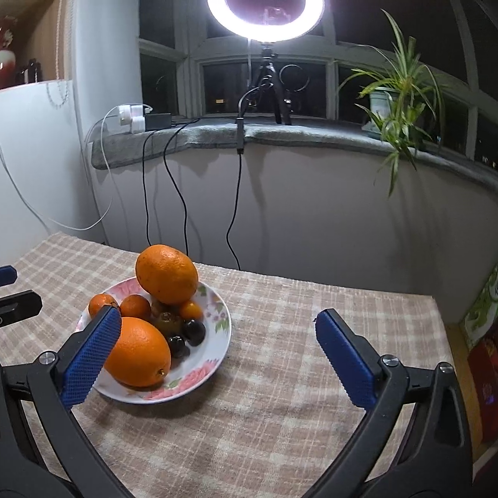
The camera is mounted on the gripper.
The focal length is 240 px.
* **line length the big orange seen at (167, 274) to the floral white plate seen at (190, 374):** 10.0 cm
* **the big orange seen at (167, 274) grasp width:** 7.0 cm
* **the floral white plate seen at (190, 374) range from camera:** 18.9 cm
